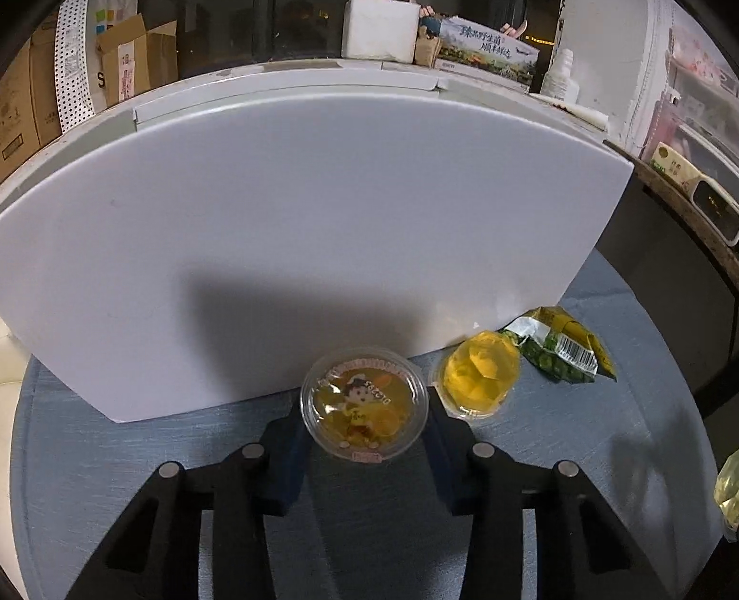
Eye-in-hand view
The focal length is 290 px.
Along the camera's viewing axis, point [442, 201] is 3.0 inches out.
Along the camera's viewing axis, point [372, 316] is 4.2 inches out.
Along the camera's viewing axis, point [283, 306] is 3.4 inches out.
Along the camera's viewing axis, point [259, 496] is 2.4 inches out.
